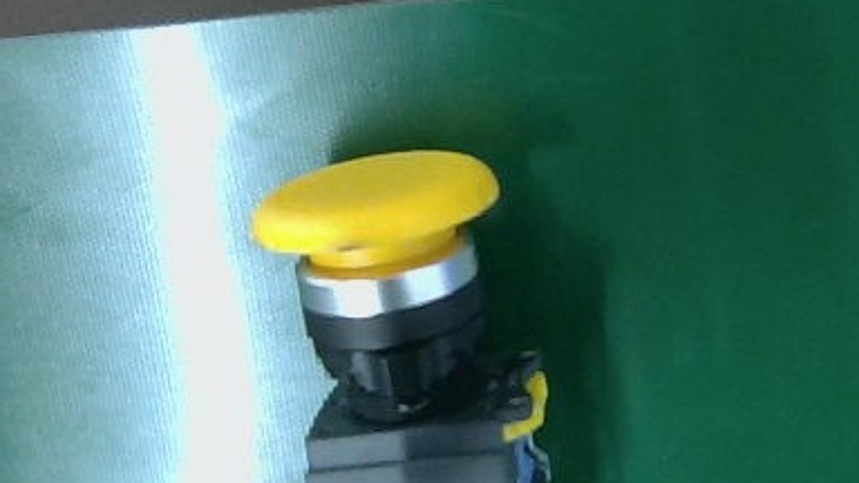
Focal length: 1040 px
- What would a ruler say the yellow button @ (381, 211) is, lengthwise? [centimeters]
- 4 cm
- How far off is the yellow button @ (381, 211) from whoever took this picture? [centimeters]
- 16 cm
